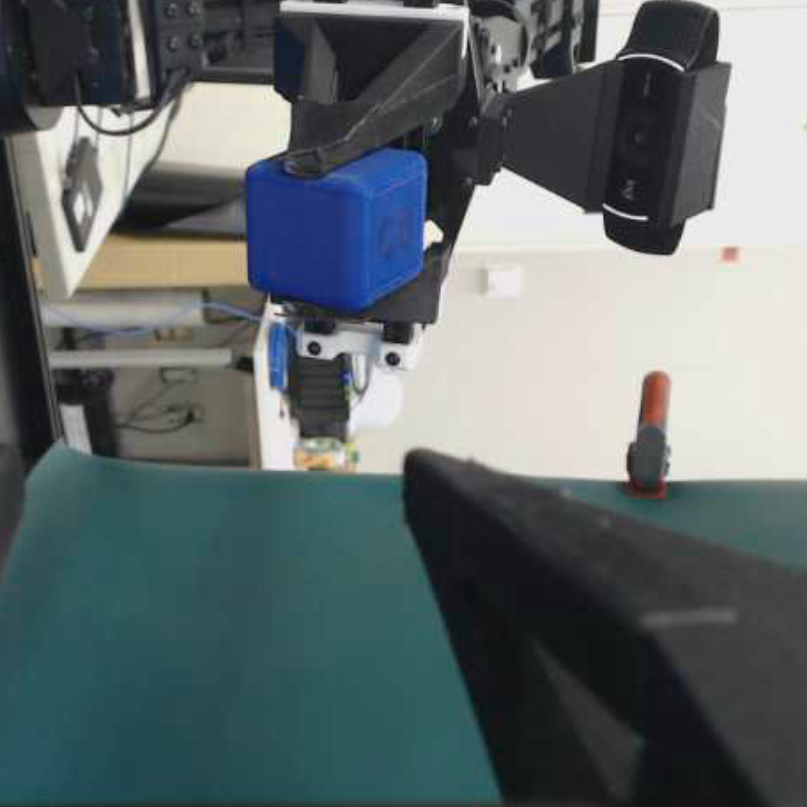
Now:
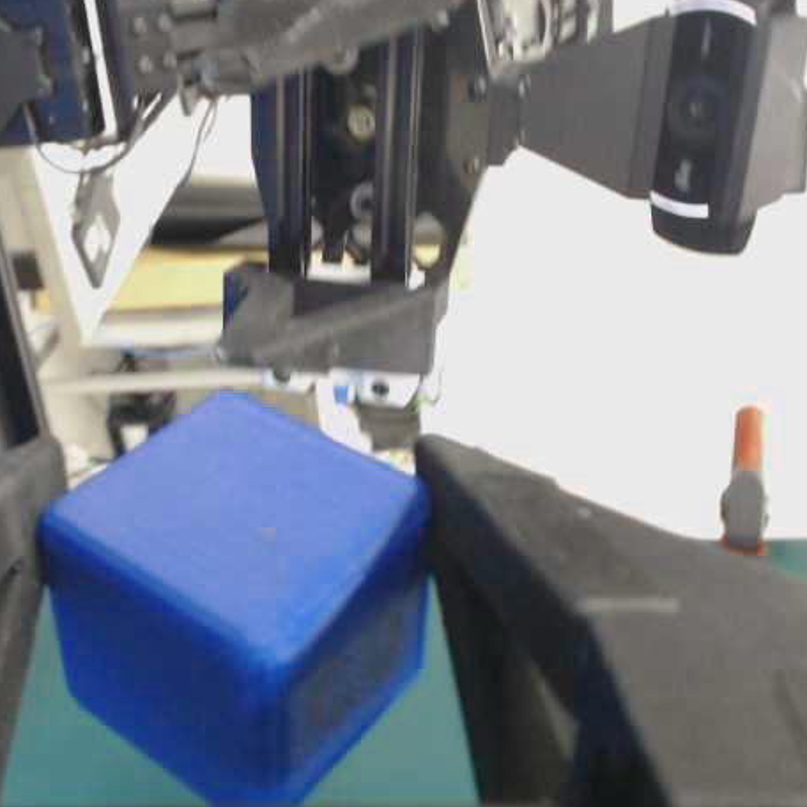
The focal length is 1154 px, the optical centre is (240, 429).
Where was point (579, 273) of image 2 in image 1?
[498, 274]
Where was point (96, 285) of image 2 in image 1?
[79, 247]
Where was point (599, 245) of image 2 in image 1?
[517, 248]
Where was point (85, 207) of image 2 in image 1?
[74, 176]
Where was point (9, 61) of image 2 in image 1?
[64, 32]
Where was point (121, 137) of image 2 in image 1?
[152, 103]
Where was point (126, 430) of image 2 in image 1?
[64, 410]
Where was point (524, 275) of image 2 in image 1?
[448, 274]
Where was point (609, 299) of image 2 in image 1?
[524, 300]
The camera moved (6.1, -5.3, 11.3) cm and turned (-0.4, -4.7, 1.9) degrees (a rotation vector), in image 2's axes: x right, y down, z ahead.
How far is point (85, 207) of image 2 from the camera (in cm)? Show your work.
Same point in image 1: (74, 176)
Lens distortion: small
With the camera's turn undone = (74, 176) rotated by (0.4, 4.7, -1.9) degrees = (161, 174)
Shift in x = 161 − 85 = 76 px
Pixels from centre = 161 − 240 = -79 px
Depth = (focal length × move right − pixels from centre × move ahead) ÷ shift = (1154 × 6.1 − (-79) × 11.3) ÷ 76 = (7039.4 − (-892.7)) ÷ 76 = 7932.1 ÷ 76 = 104.4 cm
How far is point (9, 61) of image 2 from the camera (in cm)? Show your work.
Same point in image 1: (64, 32)
Lens distortion: small
With the camera's turn undone = (64, 32) rotated by (0.4, 4.7, -1.9) degrees = (147, 31)
Shift in x = 147 − 9 = 138 px
Pixels from centre = 147 − 240 = -93 px
Depth = (focal length × move right − pixels from centre × move ahead) ÷ shift = (1154 × 6.1 − (-93) × 11.3) ÷ 138 = (7039.4 − (-1050.9)) ÷ 138 = 8090.3 ÷ 138 = 58.6 cm
